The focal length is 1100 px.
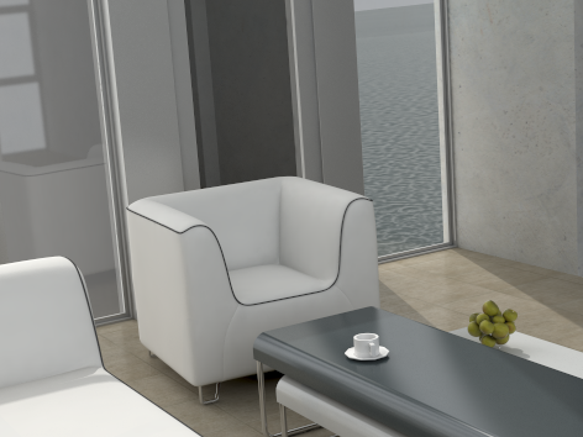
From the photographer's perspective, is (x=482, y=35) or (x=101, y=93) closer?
(x=101, y=93)

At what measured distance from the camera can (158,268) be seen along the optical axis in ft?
13.9

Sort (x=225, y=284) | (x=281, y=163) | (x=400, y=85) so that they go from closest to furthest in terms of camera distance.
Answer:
(x=225, y=284) → (x=281, y=163) → (x=400, y=85)

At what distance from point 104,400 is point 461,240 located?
3.52 meters

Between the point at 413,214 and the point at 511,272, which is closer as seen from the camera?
the point at 511,272

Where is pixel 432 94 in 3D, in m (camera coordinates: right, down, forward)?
(0.77, -0.68, 6.16)

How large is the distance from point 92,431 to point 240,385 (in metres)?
1.45

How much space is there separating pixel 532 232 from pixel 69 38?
8.42ft

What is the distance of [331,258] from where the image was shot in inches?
170

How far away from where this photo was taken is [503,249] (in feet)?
19.8

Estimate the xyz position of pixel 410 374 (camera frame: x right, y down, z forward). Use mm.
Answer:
(341, 453, 3220)

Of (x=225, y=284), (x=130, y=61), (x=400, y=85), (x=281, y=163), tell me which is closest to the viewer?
(x=225, y=284)

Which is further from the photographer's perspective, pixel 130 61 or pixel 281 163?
pixel 281 163

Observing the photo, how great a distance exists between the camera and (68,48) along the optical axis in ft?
16.4

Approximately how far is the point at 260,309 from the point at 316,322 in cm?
44

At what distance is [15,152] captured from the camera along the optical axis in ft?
16.2

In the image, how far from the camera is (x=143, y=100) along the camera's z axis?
16.8 feet

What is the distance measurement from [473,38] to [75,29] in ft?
7.11

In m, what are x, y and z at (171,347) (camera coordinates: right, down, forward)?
(-0.47, 0.51, 4.26)

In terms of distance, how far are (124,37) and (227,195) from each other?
97 cm

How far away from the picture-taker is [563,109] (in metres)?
5.50

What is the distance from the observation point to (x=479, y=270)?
5812 mm

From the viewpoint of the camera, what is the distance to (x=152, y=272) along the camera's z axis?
14.2ft
